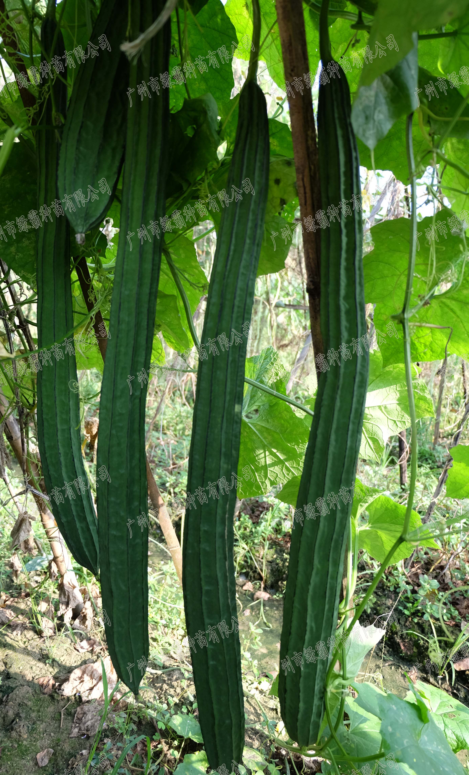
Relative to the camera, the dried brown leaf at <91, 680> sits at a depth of 39.6 in.
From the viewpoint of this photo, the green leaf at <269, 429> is 29.7 in away.
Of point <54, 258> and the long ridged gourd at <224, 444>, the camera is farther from point <54, 258>.
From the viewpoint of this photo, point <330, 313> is 17.4 in away.
